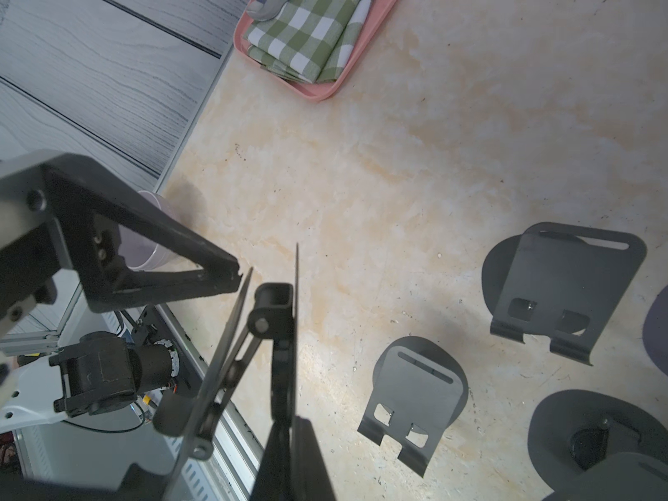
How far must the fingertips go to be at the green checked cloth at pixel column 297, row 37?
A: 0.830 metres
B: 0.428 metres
B
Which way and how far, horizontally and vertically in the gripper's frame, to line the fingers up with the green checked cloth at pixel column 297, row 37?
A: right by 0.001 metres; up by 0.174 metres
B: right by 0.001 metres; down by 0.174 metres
A
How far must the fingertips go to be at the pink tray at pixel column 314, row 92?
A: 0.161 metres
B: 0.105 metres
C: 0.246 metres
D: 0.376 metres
D
